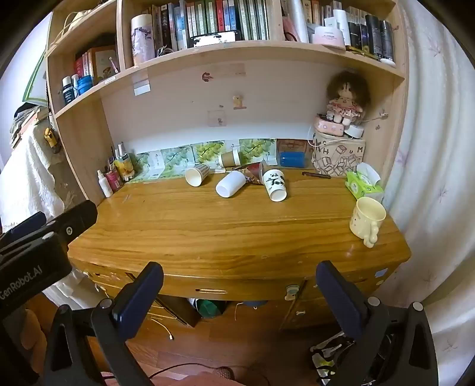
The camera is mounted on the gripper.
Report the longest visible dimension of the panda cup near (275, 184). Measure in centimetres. ~10.4 cm
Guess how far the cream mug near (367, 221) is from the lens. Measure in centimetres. ~36.1 cm
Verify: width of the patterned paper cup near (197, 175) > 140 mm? No
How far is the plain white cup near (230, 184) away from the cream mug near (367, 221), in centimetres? ~40.2 cm
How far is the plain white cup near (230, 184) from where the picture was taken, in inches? ~21.9 in
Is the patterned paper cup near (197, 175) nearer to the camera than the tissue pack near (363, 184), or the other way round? The tissue pack
